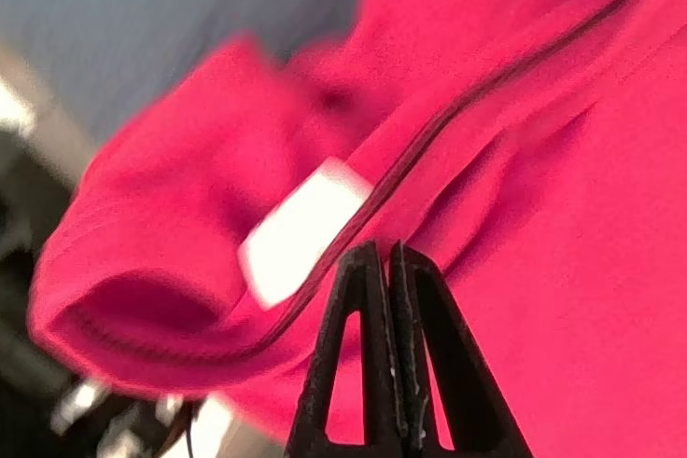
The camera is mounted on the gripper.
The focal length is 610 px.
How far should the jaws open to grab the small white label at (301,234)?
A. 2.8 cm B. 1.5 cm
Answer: B.
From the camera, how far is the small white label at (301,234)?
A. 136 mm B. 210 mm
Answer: A.
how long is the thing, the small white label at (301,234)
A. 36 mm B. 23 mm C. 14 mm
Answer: A.
